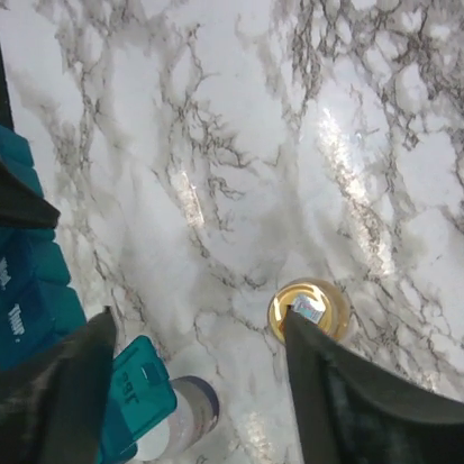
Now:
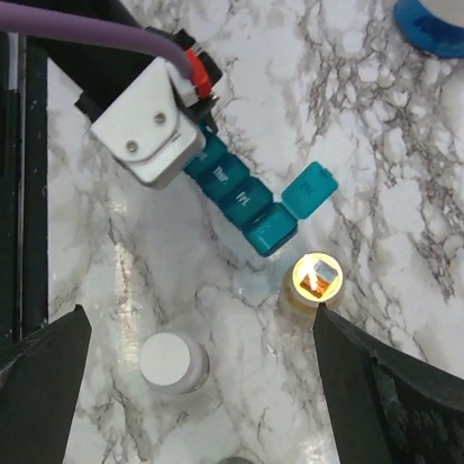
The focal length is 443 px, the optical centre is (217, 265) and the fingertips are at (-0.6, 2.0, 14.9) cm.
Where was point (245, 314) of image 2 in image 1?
[251, 339]
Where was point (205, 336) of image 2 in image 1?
[210, 370]
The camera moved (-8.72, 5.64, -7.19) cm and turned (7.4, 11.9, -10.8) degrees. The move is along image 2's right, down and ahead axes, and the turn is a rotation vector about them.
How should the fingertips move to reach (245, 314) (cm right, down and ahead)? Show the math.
In image 1: (251, 339)
Lens distortion: small
Without the rotation = (251, 339) rotated by (-7.4, -11.9, 10.8) degrees = (138, 397)
Shift in x = 138 - 245 = -107 px
Pixels from centre = 138 - 217 = -79 px
Depth = (focal length * move right - pixels from centre * move ahead) / shift = (443 * (-8.72) - (-79) * (-7.19)) / (-107) = (-3862.96 - 568.01) / (-107) = -4430.97 / (-107) = 41.4 cm
Right of the camera = (x - centre x) * depth / focal length = (245 - 217) * 41.4 / 443 = 2.6 cm
Down from the camera = (y - centre y) * depth / focal length = (314 - 265) * 41.4 / 443 = 4.6 cm
Offset = (right, down, depth) - fingertips = (2.6, 4.6, 41.4) - (-0.6, 2.0, 14.9) = (3.2, 2.6, 26.5) cm
Is that point where the fingertips would close? no
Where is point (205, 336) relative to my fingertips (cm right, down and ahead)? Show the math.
In image 1: (210, 370)
Lens distortion: small
Without the rotation = (210, 370) rotated by (-7.4, -11.9, 10.8) degrees = (88, 424)
Shift in x = 88 - 205 = -117 px
Pixels from centre = 88 - 217 = -129 px
Depth = (focal length * move right - pixels from centre * move ahead) / shift = (443 * (-8.72) - (-129) * (-7.19)) / (-117) = (-3862.96 - 927.51) / (-117) = -4790.47 / (-117) = 40.9 cm
Right of the camera = (x - centre x) * depth / focal length = (205 - 217) * 40.9 / 443 = -1.1 cm
Down from the camera = (y - centre y) * depth / focal length = (336 - 265) * 40.9 / 443 = 6.6 cm
Offset = (right, down, depth) - fingertips = (-1.1, 6.6, 40.9) - (-0.6, 2.0, 14.9) = (-0.5, 4.6, 26.0) cm
Is that point where the fingertips would close? no
